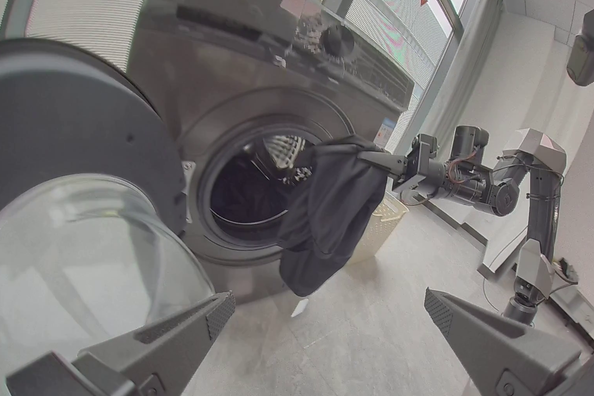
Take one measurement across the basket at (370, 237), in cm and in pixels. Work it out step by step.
Actual size ~ 44.7 cm
Edges: (351, 265), (398, 200)
Size in pixels = sqrt((398 - 351)**2 + (265 - 200)**2) = 80 px
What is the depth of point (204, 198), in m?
0.34
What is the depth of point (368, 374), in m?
0.54
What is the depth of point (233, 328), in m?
0.53
